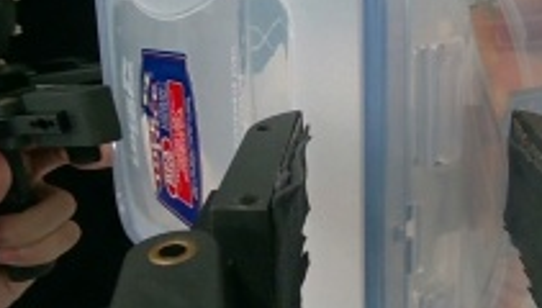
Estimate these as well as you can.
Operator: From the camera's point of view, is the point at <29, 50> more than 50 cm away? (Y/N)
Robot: Y
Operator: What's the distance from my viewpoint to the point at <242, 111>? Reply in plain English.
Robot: Around 17.2 cm.
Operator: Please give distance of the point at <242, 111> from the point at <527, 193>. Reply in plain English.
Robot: My estimate is 10.0 cm.
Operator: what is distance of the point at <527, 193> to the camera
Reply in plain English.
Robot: The point at <527, 193> sits about 8.7 cm away.
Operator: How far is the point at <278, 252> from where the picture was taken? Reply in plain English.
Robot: Around 7.6 cm.
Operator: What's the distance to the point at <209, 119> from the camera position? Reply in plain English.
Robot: About 19.4 cm.
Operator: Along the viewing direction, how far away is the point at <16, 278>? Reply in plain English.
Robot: That's 33.0 cm.
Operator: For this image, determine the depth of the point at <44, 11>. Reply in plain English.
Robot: Close to 113.0 cm.
